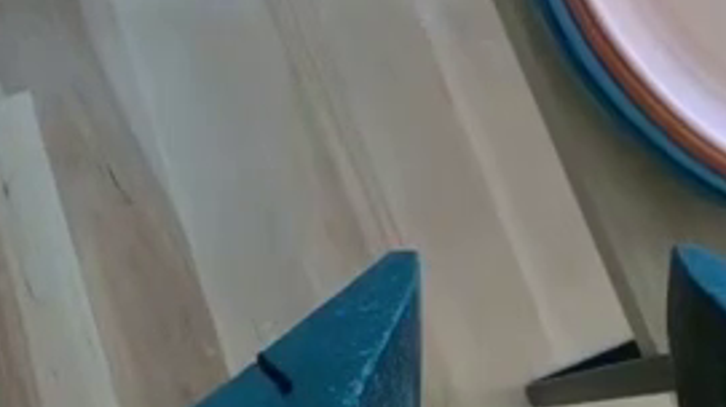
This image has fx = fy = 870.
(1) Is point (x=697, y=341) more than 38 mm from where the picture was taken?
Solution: yes
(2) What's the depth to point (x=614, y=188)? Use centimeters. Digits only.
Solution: 25.4
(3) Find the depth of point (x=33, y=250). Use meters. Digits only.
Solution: 0.378
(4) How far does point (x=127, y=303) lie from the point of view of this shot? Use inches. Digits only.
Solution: 14.8
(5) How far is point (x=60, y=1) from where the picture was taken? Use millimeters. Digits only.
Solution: 405
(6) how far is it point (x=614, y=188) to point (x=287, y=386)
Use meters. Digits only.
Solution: 0.201
